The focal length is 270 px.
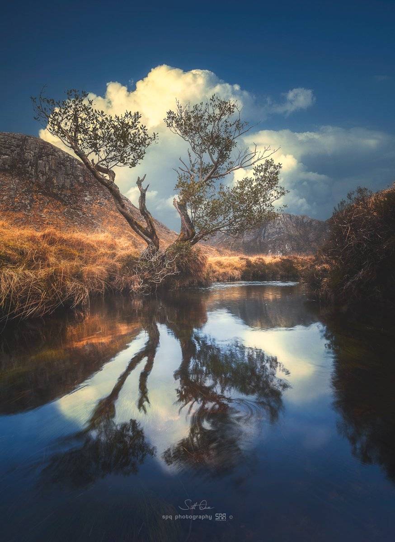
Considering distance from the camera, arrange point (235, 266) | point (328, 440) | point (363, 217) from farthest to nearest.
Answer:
point (235, 266)
point (363, 217)
point (328, 440)

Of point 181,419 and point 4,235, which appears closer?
point 181,419

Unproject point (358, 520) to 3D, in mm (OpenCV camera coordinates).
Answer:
(1302, 2017, 2160)

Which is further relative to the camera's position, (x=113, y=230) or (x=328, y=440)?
(x=113, y=230)

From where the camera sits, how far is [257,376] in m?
5.16

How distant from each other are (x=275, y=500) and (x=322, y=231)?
3305 inches

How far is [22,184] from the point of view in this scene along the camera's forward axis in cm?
3388

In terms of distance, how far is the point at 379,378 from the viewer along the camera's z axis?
4.72 metres

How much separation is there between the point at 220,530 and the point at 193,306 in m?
11.3

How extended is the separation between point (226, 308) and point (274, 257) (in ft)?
70.9

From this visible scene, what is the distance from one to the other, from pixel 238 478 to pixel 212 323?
720cm

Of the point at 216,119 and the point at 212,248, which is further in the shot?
the point at 212,248

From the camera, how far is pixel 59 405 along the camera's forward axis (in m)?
4.11

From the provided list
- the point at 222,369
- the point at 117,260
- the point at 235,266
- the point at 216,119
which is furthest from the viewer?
the point at 235,266

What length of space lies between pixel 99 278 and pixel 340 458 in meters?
13.0

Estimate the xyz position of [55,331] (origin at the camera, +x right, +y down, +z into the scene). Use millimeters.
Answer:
(-4437, 1904, 8375)

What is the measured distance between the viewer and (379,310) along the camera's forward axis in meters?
9.82

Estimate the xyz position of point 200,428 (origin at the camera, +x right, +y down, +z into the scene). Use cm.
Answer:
(4, 204, 346)

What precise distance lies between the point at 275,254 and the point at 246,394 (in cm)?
7375

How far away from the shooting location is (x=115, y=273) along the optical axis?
642 inches

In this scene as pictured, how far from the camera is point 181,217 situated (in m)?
19.1

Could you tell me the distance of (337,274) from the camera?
11539 millimetres

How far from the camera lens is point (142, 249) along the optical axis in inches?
722
